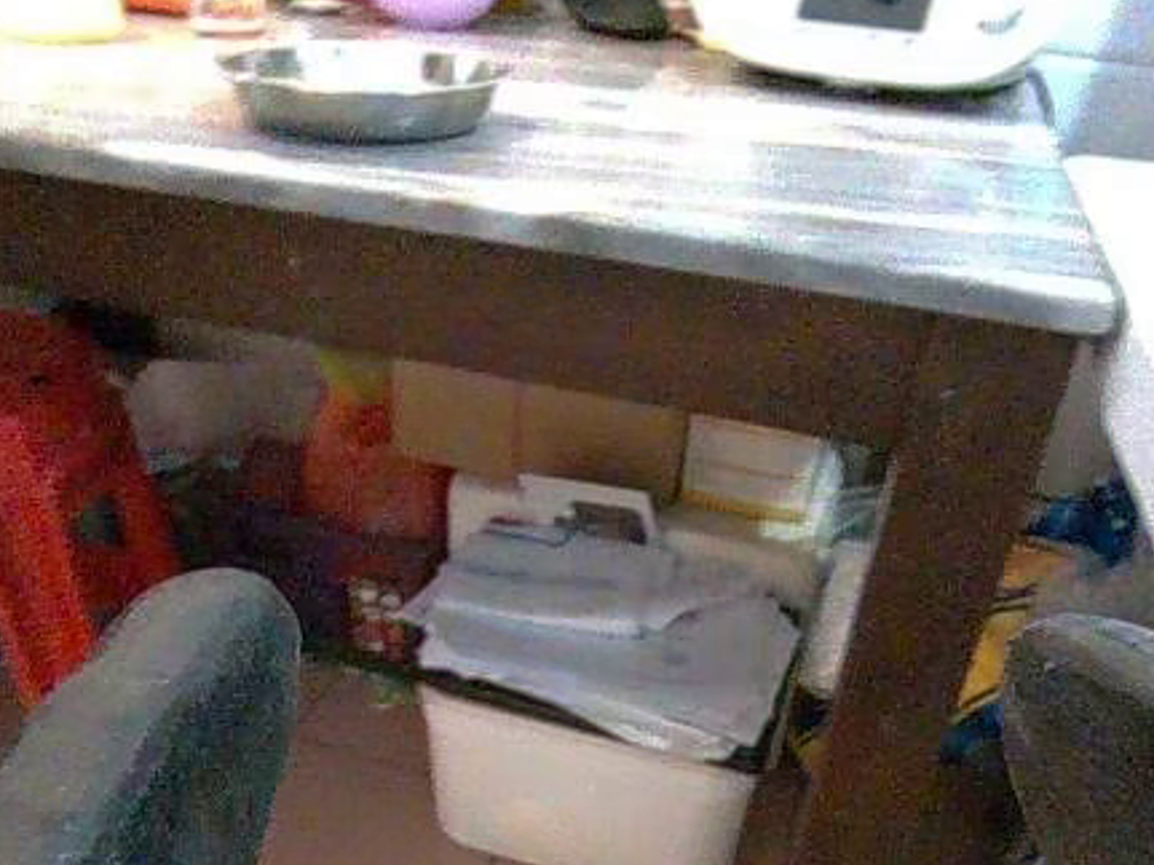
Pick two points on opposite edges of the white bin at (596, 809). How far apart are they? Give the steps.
True span ≈ 29.6 cm
Opposite edges: (429, 763), (736, 848)
Apparent span = √((736 − 429)² + (848 − 763)²) = 319 px
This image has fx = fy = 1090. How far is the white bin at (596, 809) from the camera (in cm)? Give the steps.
Depth = focal length × true span / apparent span = 1090 × 29.6 / 319 = 101.1 cm
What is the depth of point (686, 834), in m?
0.970
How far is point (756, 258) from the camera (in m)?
0.454
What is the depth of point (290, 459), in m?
1.235
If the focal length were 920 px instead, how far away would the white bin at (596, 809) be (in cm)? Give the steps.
Depth = focal length × true span / apparent span = 920 × 29.6 / 319 = 85.4 cm
